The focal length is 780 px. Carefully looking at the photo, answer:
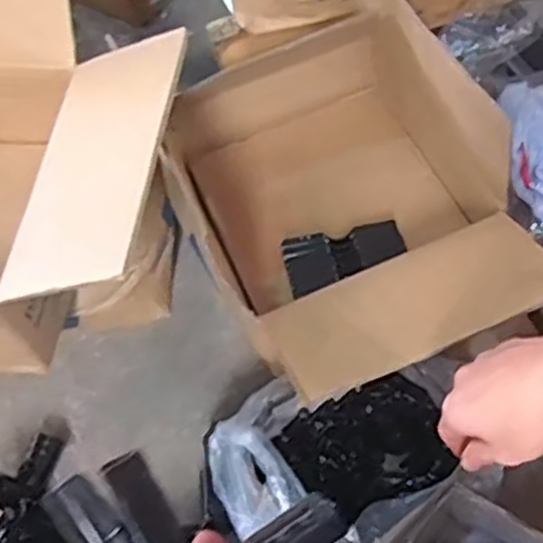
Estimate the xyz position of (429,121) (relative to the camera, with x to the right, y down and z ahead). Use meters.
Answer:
(0.183, -0.173, 0.881)

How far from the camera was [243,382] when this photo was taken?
865 millimetres

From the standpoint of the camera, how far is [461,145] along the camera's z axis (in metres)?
0.842

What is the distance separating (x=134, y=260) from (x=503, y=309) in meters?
0.394

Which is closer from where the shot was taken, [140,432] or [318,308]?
[318,308]

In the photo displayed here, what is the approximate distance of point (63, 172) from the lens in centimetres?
72.4

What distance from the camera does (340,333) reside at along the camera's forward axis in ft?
2.284

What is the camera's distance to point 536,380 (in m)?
0.480

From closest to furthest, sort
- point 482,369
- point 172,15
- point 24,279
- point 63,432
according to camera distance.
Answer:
1. point 482,369
2. point 24,279
3. point 63,432
4. point 172,15

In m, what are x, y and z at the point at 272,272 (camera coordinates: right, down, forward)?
(0.002, 0.000, 0.875)

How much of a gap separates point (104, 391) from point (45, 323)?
176mm

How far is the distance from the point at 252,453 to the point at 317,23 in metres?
0.486

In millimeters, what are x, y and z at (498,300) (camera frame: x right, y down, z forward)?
(200, 25, 672)

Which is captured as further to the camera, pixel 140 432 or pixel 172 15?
pixel 172 15

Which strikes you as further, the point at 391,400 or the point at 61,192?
the point at 391,400

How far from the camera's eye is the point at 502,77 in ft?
3.168

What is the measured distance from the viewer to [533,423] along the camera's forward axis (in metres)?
0.497

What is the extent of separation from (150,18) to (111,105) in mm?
500

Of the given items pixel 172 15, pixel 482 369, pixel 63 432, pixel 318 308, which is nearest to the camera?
pixel 482 369

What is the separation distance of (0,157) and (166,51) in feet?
0.926

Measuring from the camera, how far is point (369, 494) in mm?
776

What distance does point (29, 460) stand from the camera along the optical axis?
83.1 cm

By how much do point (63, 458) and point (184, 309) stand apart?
8.09 inches
